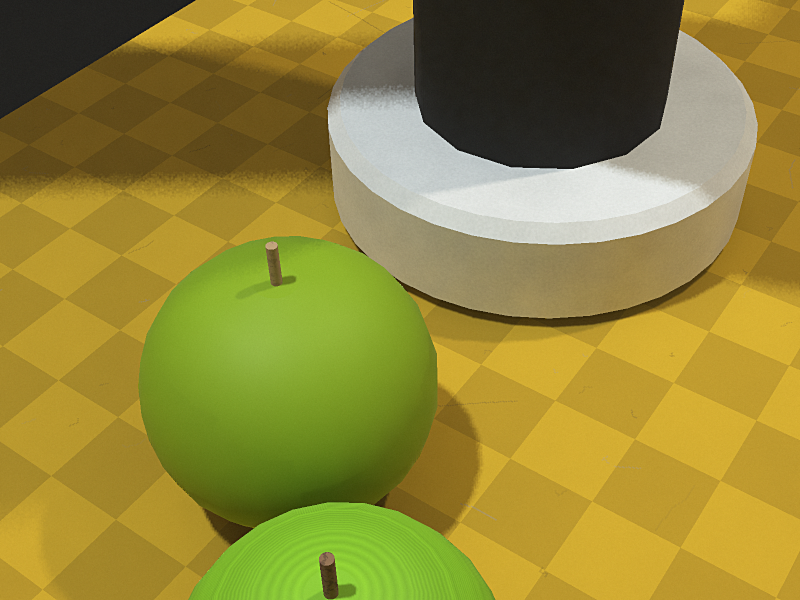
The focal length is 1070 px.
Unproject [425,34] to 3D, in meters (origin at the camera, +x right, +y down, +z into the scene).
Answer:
(0.007, -0.072, 0.291)

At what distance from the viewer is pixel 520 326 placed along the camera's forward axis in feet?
0.986

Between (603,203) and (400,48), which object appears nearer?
(603,203)

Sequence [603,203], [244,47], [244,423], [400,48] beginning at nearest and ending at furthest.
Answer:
[244,423] < [603,203] < [400,48] < [244,47]

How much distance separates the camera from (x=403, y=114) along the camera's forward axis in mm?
315

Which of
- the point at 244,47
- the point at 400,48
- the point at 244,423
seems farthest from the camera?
the point at 244,47

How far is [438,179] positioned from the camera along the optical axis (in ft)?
0.960

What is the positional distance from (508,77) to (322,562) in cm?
15.2

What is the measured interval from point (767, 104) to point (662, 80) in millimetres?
101

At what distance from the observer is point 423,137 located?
0.307 meters

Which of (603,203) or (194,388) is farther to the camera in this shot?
(603,203)

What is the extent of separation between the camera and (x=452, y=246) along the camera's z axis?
28.8cm

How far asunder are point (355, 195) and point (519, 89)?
58 mm

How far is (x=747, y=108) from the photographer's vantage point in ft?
1.033

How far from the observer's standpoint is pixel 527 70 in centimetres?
27.4

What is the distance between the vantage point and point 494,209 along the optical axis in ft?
0.928

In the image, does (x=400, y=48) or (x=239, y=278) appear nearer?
(x=239, y=278)

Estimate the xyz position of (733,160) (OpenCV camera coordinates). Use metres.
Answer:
(0.092, -0.039, 0.297)

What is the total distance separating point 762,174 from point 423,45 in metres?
0.126

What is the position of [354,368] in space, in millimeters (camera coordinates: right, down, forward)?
(-9, 14, 217)

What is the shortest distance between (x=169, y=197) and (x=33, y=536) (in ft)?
0.421

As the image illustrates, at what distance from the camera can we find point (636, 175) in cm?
29.2

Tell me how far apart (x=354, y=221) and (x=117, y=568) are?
0.120m
